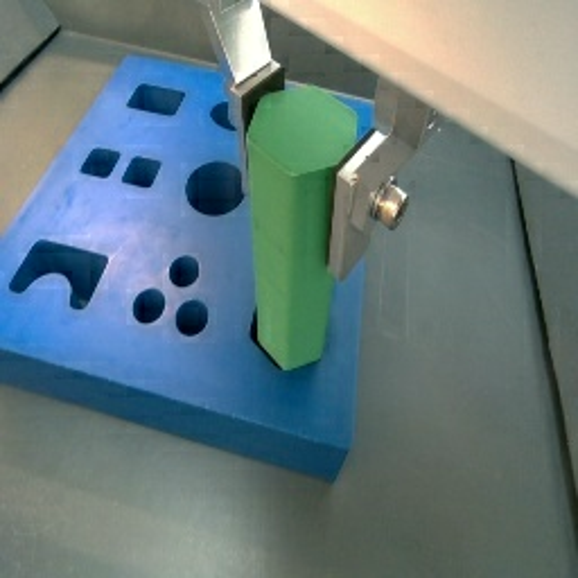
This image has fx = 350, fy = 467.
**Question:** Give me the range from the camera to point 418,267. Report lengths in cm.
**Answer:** 28.9cm

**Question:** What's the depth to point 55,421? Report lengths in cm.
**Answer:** 21.9cm

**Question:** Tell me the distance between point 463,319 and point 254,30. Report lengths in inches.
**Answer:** 8.9in

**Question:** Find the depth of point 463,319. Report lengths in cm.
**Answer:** 26.9cm

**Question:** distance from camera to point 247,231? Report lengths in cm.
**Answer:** 23.1cm

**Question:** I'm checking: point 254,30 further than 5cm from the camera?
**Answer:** yep

